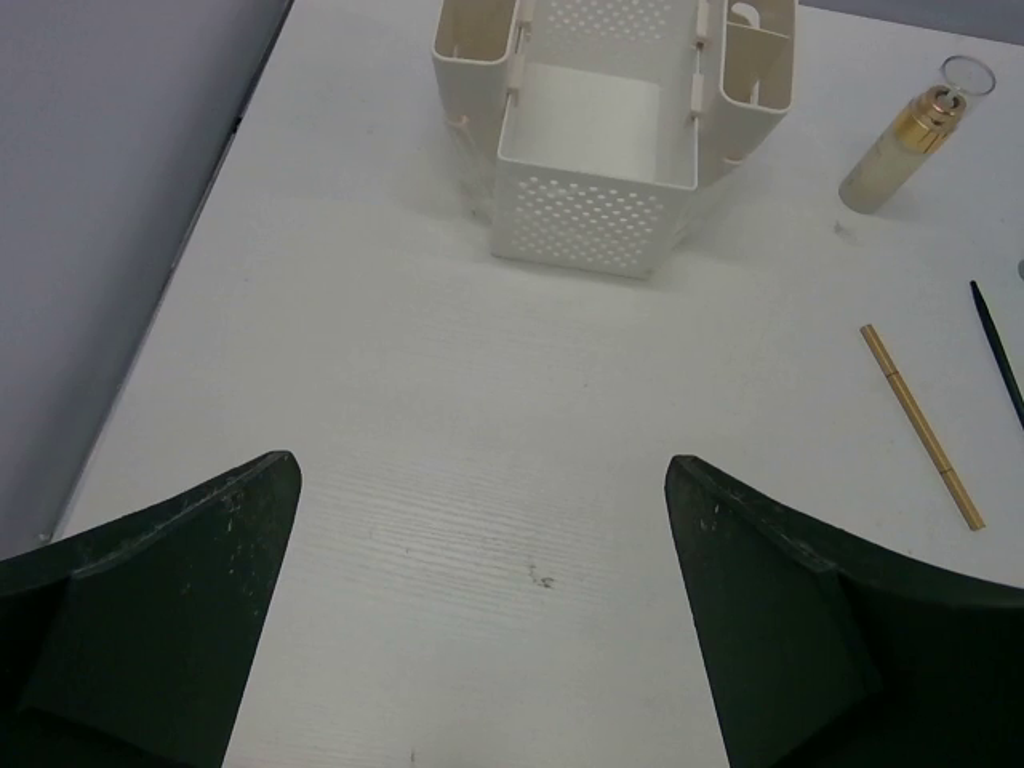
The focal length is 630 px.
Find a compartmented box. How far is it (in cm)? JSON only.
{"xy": [599, 112], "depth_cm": 49.9}
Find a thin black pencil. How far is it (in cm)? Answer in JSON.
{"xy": [976, 292], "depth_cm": 45.7}
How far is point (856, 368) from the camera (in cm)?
42.9
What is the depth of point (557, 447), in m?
0.397
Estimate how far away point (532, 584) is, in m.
0.365
